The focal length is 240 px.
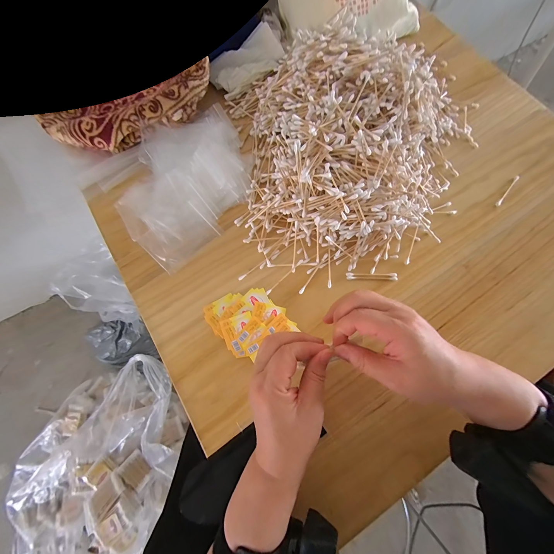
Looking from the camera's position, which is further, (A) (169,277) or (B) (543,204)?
(B) (543,204)

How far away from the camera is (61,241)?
43.85 inches

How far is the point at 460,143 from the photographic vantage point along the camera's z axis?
1.336 feet

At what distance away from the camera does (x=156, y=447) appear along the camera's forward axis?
0.546 metres

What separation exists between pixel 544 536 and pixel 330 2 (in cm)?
79.6

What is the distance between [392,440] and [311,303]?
0.190 m

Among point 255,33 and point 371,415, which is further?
point 255,33

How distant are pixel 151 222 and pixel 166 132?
14.7 centimetres

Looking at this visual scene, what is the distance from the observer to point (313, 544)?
202 millimetres

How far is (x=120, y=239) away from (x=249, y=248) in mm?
193

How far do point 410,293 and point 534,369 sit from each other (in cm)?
17.1

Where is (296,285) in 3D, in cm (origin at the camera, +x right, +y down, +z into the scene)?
(2.8, 1.2, 33.8)

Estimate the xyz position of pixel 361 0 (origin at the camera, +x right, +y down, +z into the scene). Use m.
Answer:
(0.138, -0.453, 0.389)

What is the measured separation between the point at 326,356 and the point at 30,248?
4.522 ft

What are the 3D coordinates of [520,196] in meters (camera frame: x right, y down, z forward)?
(0.388, -0.128, 0.378)

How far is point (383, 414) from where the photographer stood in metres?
0.295

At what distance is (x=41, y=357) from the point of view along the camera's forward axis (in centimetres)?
79.9

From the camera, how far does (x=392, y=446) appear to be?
285 millimetres

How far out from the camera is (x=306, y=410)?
20.5 cm

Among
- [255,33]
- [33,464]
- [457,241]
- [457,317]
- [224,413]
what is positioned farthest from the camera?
[33,464]

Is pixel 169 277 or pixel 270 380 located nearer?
pixel 270 380

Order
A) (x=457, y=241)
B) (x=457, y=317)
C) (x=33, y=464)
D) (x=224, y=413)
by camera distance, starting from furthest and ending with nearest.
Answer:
(x=33, y=464), (x=457, y=241), (x=457, y=317), (x=224, y=413)

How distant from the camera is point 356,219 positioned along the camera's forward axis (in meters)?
0.322
